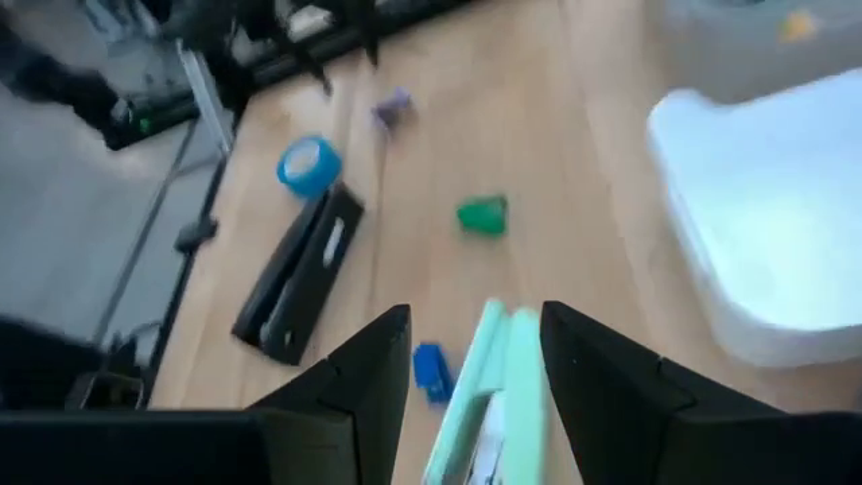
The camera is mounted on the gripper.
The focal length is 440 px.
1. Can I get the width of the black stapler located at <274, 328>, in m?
0.057
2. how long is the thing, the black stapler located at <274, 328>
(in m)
0.150
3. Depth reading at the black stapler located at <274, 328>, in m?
0.332
